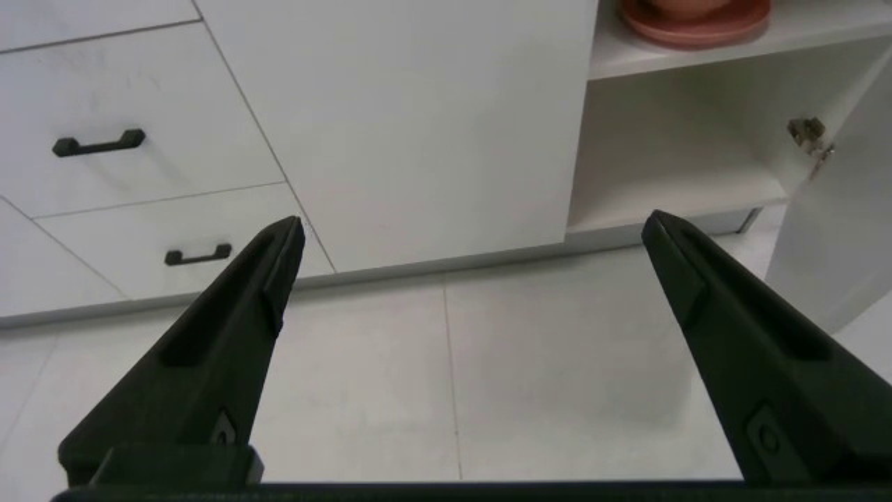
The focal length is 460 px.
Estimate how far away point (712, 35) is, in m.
0.54
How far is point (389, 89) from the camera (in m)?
0.51
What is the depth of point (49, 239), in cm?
67.1
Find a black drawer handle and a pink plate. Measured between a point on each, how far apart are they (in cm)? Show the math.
Black drawer handle: pixel (66, 148), depth ≈ 53.0 cm
Pink plate: pixel (739, 20), depth ≈ 55.1 cm
Offset across the image ≈ 81.5 cm
Depth offset = 55.1 - 53.0 = 2.1 cm
Straight-line distance = sqrt(offset across the image^2 + depth offset^2) = sqrt(81.5^2 + 2.1^2) = 81.5 cm
